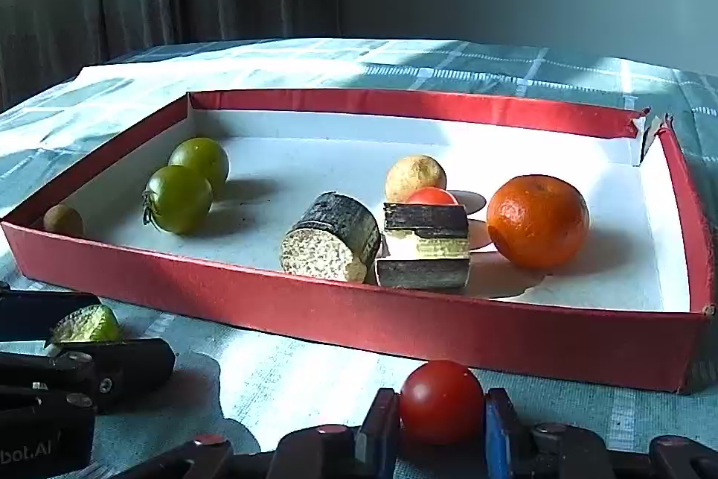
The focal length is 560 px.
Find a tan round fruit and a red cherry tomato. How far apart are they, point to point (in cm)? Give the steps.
Tan round fruit: at (410, 174), depth ≈ 26.2 cm
Red cherry tomato: at (439, 396), depth ≈ 13.1 cm
Gap across the image ≈ 7.7 cm
Depth gap = 26.2 - 13.1 = 13.1 cm
Straight-line distance = √(gap across the image² + depth gap²) = √(7.7² + 13.1²) = 15.2 cm
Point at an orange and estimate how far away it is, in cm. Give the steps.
Position in the image: (539, 221)
Edge pixels: (486, 222), (588, 222)
Size in the image = 588 - 486 = 102 px
True size ≈ 4.3 cm
Distance from the camera = focal length × true size / size in the image = 560 × 4.3 / 102 = 23.6 cm
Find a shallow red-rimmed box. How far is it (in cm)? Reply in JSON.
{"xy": [608, 346], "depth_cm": 16.9}
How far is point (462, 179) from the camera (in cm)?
30.3
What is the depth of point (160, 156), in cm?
33.6
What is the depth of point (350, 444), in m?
0.099
